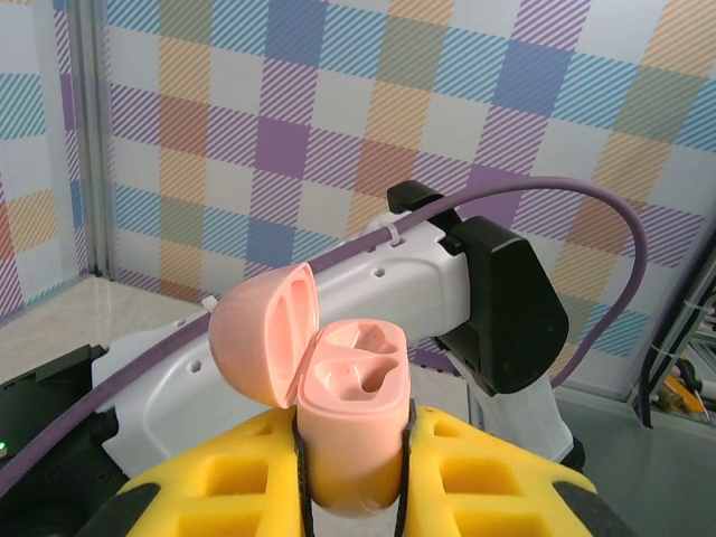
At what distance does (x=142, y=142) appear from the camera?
774 mm

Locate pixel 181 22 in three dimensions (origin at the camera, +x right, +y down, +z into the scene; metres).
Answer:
(-0.266, -0.387, 0.681)

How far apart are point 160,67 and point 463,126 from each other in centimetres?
50.0

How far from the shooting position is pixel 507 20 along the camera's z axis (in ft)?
1.966

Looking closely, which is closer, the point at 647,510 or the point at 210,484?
the point at 210,484

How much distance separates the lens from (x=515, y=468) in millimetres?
64

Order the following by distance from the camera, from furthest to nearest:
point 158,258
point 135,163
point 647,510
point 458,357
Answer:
point 158,258 → point 135,163 → point 647,510 → point 458,357

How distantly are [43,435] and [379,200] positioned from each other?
2.039 ft

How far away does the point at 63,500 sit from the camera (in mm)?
167

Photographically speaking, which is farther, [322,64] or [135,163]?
[135,163]

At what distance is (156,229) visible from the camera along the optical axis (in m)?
0.839

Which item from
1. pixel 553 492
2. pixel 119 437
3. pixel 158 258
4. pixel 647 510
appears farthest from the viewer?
pixel 158 258

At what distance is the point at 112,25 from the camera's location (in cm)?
70.1

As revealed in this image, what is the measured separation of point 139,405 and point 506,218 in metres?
0.641

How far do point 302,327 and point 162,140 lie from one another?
0.779 m

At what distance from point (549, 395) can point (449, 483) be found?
32.5 centimetres

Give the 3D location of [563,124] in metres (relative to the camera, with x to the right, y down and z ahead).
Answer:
(0.309, -0.212, 0.637)

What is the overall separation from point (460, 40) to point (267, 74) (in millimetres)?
294

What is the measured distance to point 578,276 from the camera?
0.720 metres

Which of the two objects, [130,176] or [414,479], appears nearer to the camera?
[414,479]

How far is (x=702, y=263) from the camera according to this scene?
2.179 ft

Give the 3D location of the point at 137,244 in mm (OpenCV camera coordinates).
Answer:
(-422, -50, 860)

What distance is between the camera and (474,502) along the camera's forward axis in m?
0.056
